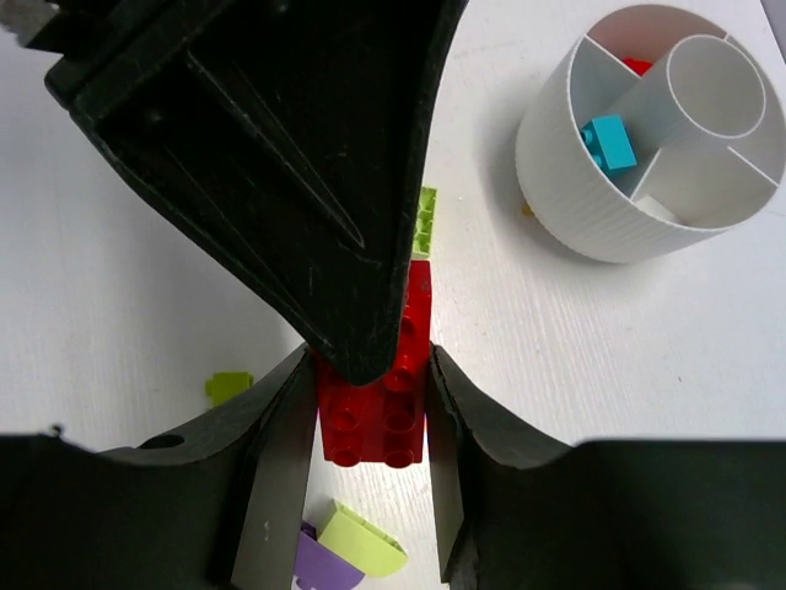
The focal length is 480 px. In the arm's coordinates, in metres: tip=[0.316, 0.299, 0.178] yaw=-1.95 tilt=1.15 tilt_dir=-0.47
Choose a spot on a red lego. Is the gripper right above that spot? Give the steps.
Red lego: at (372, 423)
Spot straight below the gripper: (372, 355)
Gap right in the picture: about 0.001 m
Gap up in the picture: about -0.020 m
Picture right, in the arm's axes = (cos(yaw), sin(yaw)) = (cos(-1.95), sin(-1.95)) = (-0.370, -0.929)
Picture up, in the arm's axes = (-sin(yaw), cos(yaw)) = (0.929, -0.370)
Move = gap right * picture right + gap up * picture up = 0.001 * (-0.370, -0.929) + (-0.020) * (0.929, -0.370) = (-0.019, 0.006) m
Goal = tip + move = (0.316, 0.299) + (-0.019, 0.006) = (0.297, 0.305) m
Distance to move = sqrt((-0.019)^2 + 0.006^2) = 0.01992 m
Lined up (within 0.02 m)? 0.01992 < 0.02, so yes
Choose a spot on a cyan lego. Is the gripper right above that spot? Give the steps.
Cyan lego: at (604, 135)
Spot straight below the gripper: (372, 355)
Gap right in the picture: about 0.141 m
Gap up in the picture: about 0.139 m
Picture right, in the arm's axes = (cos(yaw), sin(yaw)) = (cos(-1.95), sin(-1.95)) = (-0.370, -0.929)
Picture up, in the arm's axes = (-sin(yaw), cos(yaw)) = (0.929, -0.370)
Move = gap right * picture right + gap up * picture up = 0.141 * (-0.370, -0.929) + 0.139 * (0.929, -0.370) = (0.077, -0.182) m
Goal = tip + move = (0.316, 0.299) + (0.077, -0.182) = (0.393, 0.117) m
Distance to move = sqrt(0.077^2 + (-0.182)^2) = 0.198 m
Lined up (within 0.02 m)? 0.198 >= 0.02, so no
